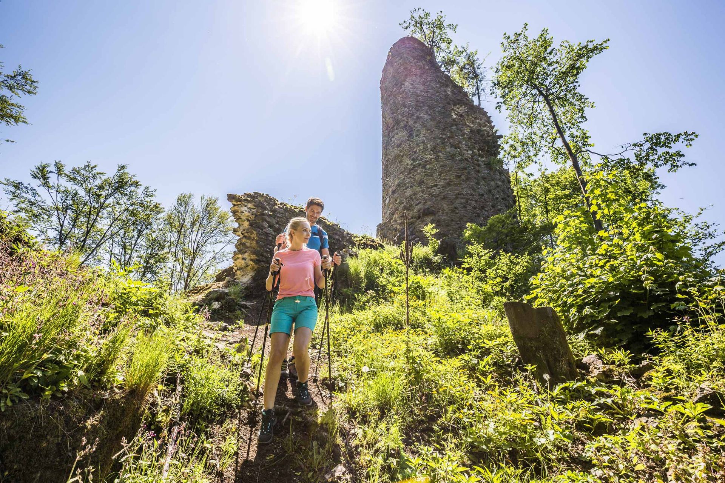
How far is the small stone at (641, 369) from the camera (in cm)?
281.2
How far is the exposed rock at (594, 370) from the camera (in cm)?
299.0
